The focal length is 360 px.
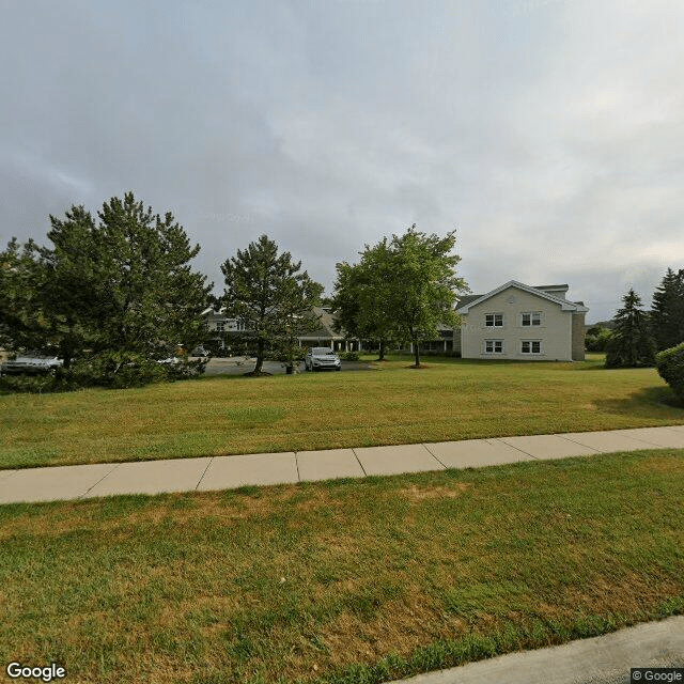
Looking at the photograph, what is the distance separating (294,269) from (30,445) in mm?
13889

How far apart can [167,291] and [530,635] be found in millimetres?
15143

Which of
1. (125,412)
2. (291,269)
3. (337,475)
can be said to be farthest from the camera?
(291,269)

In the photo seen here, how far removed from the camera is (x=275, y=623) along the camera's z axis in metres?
2.36

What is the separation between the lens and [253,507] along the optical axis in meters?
4.00

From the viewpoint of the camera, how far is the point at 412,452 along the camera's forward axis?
5.93 m

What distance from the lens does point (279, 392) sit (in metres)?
11.2

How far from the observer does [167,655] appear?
2.12 meters

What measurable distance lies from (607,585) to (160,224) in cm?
1785

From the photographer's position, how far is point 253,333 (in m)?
18.2

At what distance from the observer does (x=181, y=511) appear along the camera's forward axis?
390 cm

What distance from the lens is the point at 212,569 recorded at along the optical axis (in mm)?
2887

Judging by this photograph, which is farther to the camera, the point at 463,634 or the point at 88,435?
the point at 88,435

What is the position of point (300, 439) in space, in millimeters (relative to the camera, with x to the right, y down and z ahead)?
(-764, 1815, 6609)

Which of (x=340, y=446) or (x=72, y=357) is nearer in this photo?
(x=340, y=446)

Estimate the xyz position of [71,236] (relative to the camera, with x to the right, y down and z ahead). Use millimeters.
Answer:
(-9854, -3829, 12953)

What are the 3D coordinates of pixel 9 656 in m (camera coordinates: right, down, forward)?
(-1.96, 1.85, 2.10)

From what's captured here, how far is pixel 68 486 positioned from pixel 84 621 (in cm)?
291

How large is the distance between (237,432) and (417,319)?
19568mm

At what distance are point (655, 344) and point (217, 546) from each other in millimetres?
32764

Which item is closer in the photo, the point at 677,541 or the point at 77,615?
the point at 77,615

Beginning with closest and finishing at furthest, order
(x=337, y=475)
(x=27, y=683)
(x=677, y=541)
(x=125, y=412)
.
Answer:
(x=27, y=683)
(x=677, y=541)
(x=337, y=475)
(x=125, y=412)

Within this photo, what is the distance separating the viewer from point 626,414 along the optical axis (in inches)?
338
